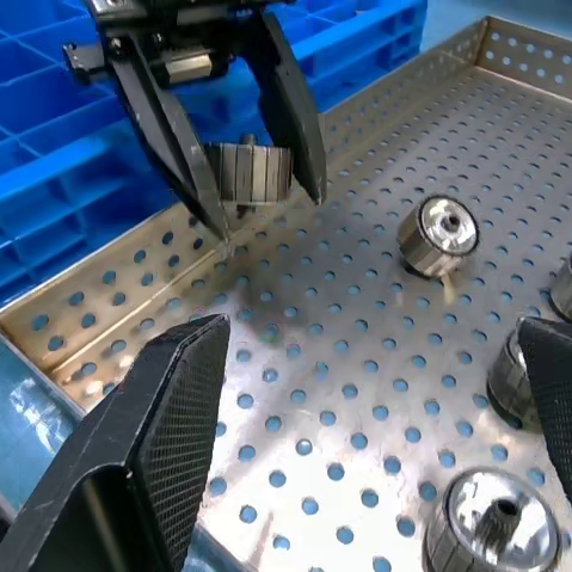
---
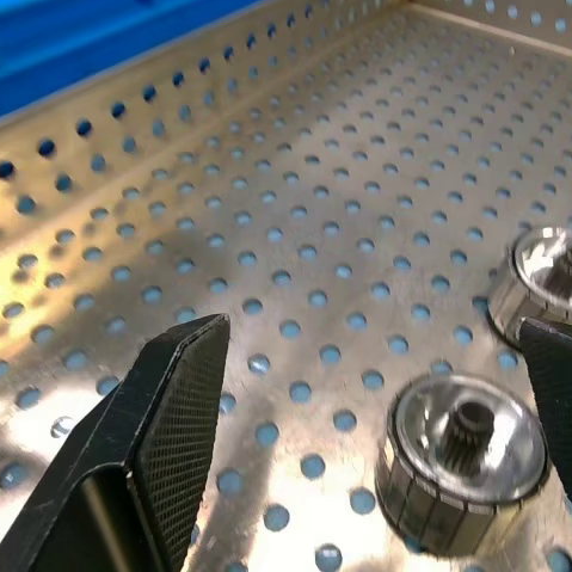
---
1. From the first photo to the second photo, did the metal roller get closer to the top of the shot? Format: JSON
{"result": "no"}
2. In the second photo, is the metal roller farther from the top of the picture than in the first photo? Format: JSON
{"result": "yes"}
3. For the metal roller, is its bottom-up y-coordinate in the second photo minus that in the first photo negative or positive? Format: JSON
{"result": "negative"}
